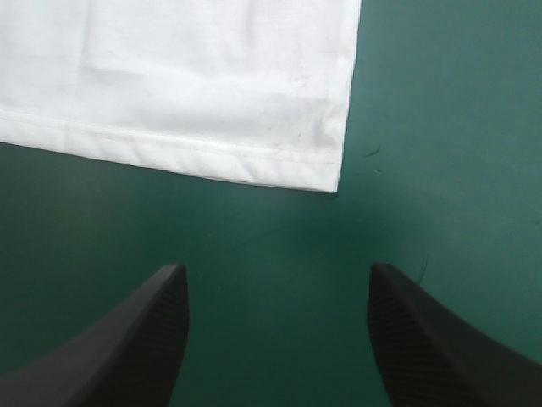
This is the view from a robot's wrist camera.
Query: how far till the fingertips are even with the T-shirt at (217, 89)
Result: 0.140 m
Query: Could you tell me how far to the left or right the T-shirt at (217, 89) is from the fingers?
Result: left by 0.032 m
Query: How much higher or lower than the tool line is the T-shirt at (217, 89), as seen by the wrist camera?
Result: up by 0.039 m
